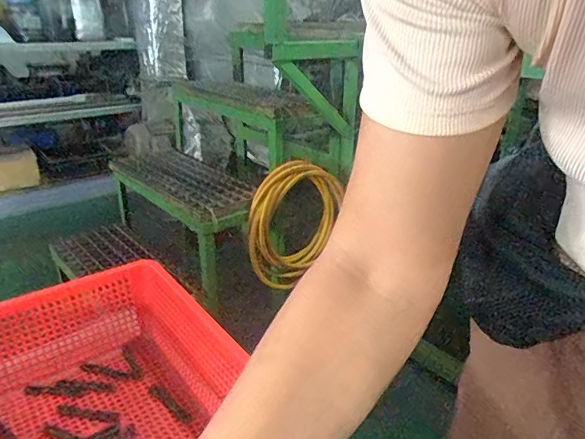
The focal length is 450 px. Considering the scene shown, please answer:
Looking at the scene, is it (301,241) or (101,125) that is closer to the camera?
(301,241)

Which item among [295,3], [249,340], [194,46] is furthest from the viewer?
[194,46]

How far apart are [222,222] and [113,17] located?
1.72 meters

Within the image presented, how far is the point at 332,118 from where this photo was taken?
4.440ft

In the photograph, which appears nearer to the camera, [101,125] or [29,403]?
[29,403]

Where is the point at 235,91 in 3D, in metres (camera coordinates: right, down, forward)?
(-0.230, -0.511, 1.790)

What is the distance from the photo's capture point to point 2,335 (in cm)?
47.3

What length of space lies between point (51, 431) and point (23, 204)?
2.06 m

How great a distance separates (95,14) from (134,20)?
0.641 ft

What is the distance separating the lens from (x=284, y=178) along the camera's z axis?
1.28 m

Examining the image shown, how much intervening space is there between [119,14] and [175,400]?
2.37 metres

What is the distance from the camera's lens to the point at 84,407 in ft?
1.56

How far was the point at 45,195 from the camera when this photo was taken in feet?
7.36

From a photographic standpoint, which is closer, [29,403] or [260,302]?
[29,403]

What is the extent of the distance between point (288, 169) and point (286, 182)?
0.130 feet

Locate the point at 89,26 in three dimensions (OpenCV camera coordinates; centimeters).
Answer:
(-104.9, -100.2, 231.6)

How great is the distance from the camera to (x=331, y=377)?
26.0 centimetres

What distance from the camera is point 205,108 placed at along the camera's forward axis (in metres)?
2.29

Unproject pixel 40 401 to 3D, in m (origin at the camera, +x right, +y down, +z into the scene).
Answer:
(-0.272, 0.197, 0.483)

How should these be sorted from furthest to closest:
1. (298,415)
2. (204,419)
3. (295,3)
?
(295,3) > (204,419) > (298,415)

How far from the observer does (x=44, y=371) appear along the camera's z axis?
50.5 centimetres

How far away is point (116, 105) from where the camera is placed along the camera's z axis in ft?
8.24

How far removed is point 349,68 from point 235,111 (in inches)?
27.59
